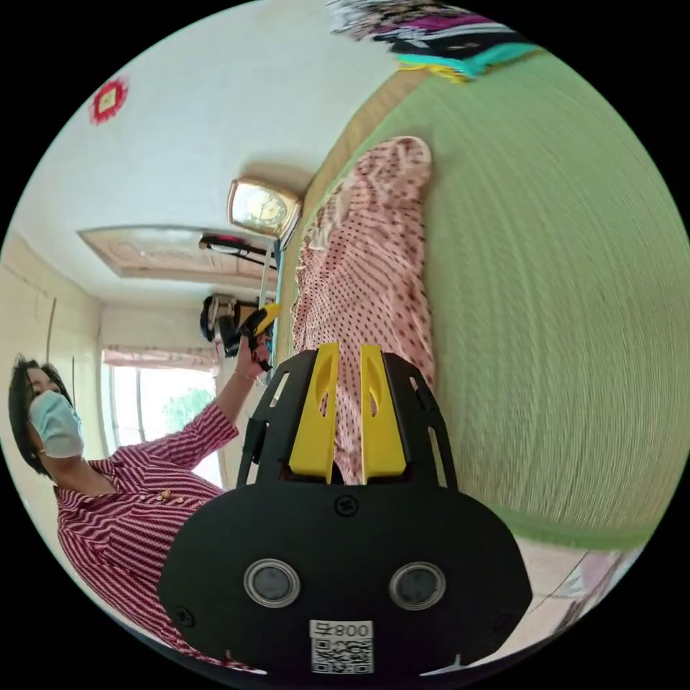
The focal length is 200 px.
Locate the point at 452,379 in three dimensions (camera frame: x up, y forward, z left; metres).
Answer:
(-0.030, 0.206, -0.120)

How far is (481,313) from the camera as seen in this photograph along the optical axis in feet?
0.590

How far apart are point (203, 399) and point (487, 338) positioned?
11.728 feet

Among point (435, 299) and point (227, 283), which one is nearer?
point (435, 299)

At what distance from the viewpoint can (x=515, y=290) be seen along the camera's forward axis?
14.6 cm

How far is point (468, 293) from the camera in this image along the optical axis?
193mm

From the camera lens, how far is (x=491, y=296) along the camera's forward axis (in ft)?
0.556

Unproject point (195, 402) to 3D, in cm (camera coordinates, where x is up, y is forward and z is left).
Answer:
(-79.2, 264.3, 238.9)

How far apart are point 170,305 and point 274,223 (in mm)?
2565

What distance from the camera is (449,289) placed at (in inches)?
8.44

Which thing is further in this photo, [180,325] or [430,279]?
[180,325]

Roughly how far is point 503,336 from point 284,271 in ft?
3.692

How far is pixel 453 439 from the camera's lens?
192 mm

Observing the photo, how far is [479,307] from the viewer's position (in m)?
0.182

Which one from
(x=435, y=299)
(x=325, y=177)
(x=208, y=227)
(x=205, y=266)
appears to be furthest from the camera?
(x=205, y=266)

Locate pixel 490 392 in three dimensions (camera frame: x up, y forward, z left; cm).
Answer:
(-3.9, 16.6, -14.2)

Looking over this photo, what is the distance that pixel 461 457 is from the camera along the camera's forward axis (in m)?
0.179

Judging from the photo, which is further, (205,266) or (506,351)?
(205,266)

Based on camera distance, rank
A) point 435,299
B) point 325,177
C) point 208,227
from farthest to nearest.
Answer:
point 208,227 → point 325,177 → point 435,299

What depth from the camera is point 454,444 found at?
19.0cm

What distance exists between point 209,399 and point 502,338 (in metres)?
3.511

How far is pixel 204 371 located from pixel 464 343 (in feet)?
10.750

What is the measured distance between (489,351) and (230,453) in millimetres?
3678
